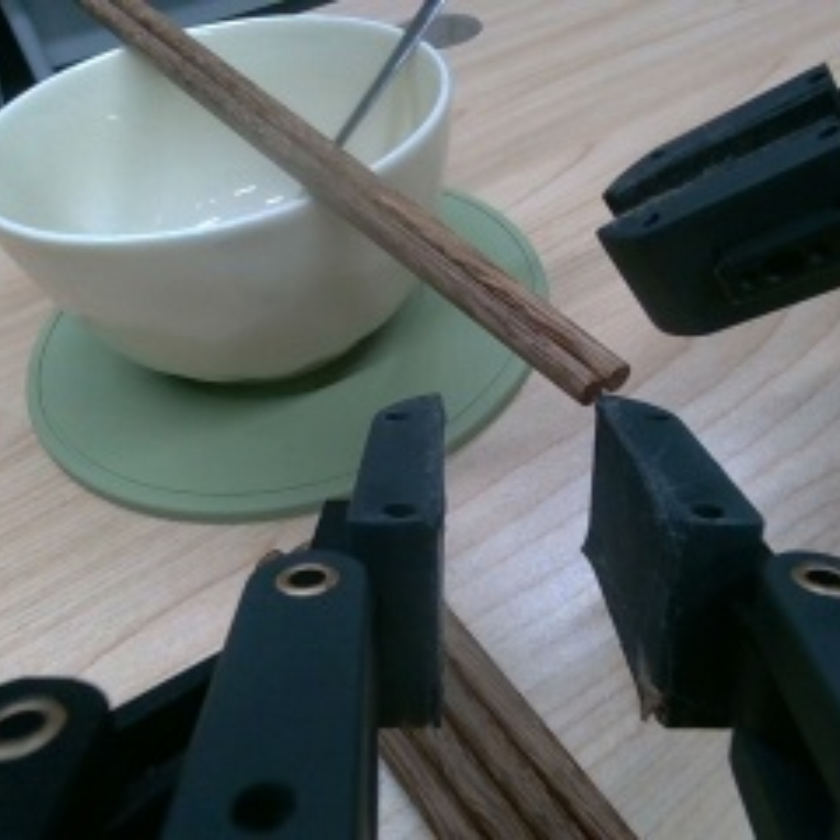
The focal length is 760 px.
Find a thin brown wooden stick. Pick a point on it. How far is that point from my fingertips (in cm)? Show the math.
Where the fingertips would meet: at (509, 470), depth ≈ 11.4 cm
Thin brown wooden stick: at (411, 236), depth ≈ 13.2 cm
Forward = object depth - fingertip depth = 13.2 - 11.4 = 1.8 cm
Right of the fingertips ≈ -1.5 cm
Down from the fingertips ≈ -3.9 cm
Distance = sqrt(forward^2 + right^2 + down^2) = sqrt(1.8^2 + (-1.5)^2 + (-3.9)^2) = 4.5 cm
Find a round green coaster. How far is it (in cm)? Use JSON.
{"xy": [194, 449], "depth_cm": 20.0}
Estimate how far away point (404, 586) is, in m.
0.07
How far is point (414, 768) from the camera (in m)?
0.14
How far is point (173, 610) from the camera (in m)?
0.17
